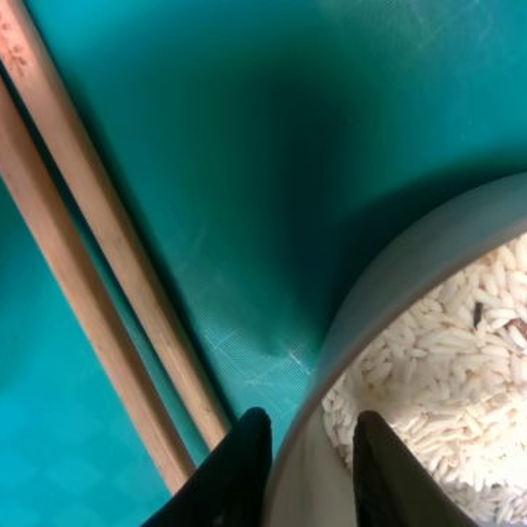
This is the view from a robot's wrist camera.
Distance the end effector must still advance to draw level with the chopsticks @ (66, 220)? 2.1 centimetres
Looking at this photo, what's the depth of the teal tray @ (284, 101)? 9.4 centimetres
So is the chopsticks @ (66, 220) left of the fingers, or right of them? left
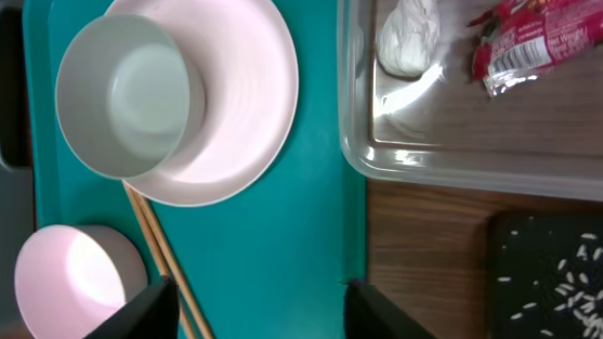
Distance the end effector must still advance to draw level with the wrapper @ (539, 27)? 15.7 centimetres
So is the wrapper @ (539, 27) left of the fingers, or right of them? right
